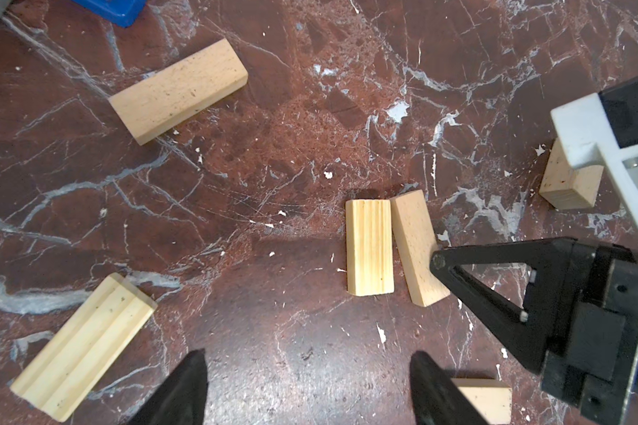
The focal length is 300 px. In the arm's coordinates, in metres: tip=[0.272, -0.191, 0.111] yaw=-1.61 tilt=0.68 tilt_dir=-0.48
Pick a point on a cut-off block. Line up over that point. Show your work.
Cut-off block: pixel (485, 398)
Going straight down, the gripper lands at: (255, 308)
Offset right in the picture ≈ 0.168 m
Offset up in the picture ≈ -0.069 m
Picture right, in the arm's axes = (cos(yaw), sin(yaw)) = (cos(-1.61), sin(-1.61)) = (-0.039, -0.999)
Picture up, in the arm's axes = (-sin(yaw), cos(yaw)) = (0.999, -0.039)
Move = offset right × picture right + offset up × picture up = 0.168 × (-0.039, -0.999) + (-0.069) × (0.999, -0.039) = (-0.075, -0.165) m
Target = tip + move = (0.272, -0.191) + (-0.075, -0.165) = (0.197, -0.356) m
Distance to move = √((-0.075)² + (-0.165)²) = 0.181 m
Lined up already (within 0.02 m)? 0.181 ≥ 0.02, so no
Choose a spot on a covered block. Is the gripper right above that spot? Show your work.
Covered block: pixel (569, 183)
Going straight down, the gripper lands at: (255, 308)
Offset right in the picture ≈ 0.262 m
Offset up in the picture ≈ 0.083 m
Picture right, in the arm's axes = (cos(yaw), sin(yaw)) = (cos(-1.61), sin(-1.61)) = (-0.039, -0.999)
Picture up, in the arm's axes = (-sin(yaw), cos(yaw)) = (0.999, -0.039)
Move = offset right × picture right + offset up × picture up = 0.262 × (-0.039, -0.999) + 0.083 × (0.999, -0.039) = (0.073, -0.265) m
Target = tip + move = (0.272, -0.191) + (0.073, -0.265) = (0.345, -0.456) m
Distance to move = √(0.073² + (-0.265)²) = 0.275 m
Lined up (within 0.02 m)? 0.275 ≥ 0.02, so no
